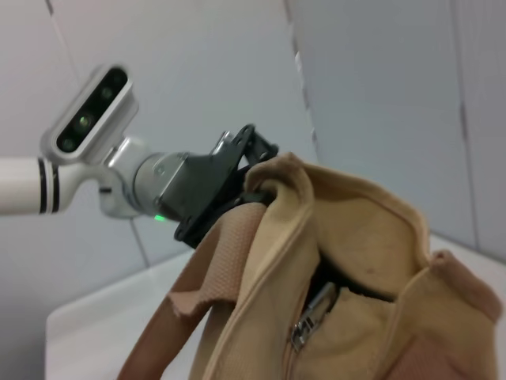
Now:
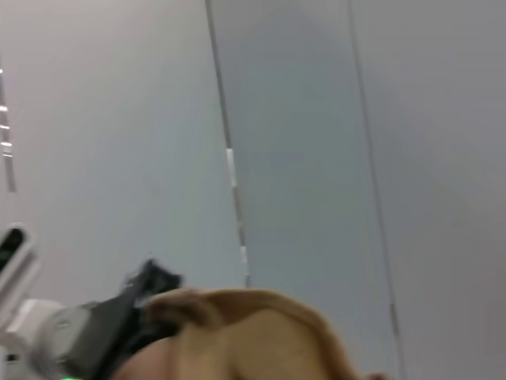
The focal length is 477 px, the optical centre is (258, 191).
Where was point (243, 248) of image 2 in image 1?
[297, 56]
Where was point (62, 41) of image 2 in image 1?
out of view
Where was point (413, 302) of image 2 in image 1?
[486, 101]
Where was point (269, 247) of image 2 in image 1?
[326, 55]
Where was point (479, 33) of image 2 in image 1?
out of view
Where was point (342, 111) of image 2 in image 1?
out of view
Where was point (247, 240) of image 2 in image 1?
[300, 49]
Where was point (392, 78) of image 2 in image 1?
out of view
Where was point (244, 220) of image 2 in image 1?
[296, 27]
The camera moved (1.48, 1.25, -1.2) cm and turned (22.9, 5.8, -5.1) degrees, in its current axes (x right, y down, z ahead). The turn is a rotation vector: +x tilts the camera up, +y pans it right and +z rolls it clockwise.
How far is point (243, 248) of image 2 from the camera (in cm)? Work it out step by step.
In image 1: (297, 56)
Lens distortion: small
Corrected for the turn = (297, 56) rotated by (-22.9, -5.8, 5.1) degrees = (251, 252)
Parallax in x = 251 - 243 = 8 px, too small to triangulate
Depth ~ 98.2 cm
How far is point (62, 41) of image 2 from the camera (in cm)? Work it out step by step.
In image 1: out of view, so can't triangulate
Depth ~ 86.4 cm
